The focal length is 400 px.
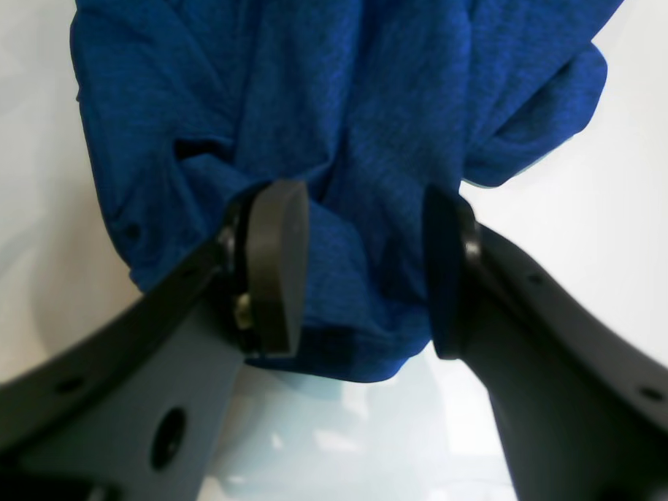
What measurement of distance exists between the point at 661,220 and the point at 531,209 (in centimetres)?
5.5

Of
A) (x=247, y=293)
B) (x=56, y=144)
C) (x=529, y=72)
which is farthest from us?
(x=56, y=144)

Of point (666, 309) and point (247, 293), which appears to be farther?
point (666, 309)

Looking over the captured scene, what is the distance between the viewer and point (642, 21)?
16.9 centimetres

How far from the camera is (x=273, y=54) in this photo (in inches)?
6.65

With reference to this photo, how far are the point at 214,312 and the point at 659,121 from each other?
19.9 centimetres

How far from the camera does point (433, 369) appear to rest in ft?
0.569

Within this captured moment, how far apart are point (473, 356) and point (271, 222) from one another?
54 millimetres

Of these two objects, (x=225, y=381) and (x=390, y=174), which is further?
(x=390, y=174)

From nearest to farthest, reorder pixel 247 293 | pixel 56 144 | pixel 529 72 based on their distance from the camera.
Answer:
pixel 247 293
pixel 529 72
pixel 56 144

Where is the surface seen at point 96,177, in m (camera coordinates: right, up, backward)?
(-0.101, 0.031, -0.177)

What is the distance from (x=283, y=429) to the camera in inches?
7.14

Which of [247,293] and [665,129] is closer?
[247,293]

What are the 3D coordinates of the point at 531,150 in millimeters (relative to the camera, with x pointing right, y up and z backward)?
(82, 41, -160)

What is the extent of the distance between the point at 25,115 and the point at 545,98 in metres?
0.247

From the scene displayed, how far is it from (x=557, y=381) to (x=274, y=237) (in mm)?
57

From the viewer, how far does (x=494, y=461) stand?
0.167 meters

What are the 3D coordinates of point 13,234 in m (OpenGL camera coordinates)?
(-0.158, 0.008, -0.207)

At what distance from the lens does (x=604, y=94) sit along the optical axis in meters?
0.170

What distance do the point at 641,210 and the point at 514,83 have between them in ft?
0.259

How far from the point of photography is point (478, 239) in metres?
0.084

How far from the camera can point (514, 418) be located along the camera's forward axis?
0.073 meters

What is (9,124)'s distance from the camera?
21.1 centimetres
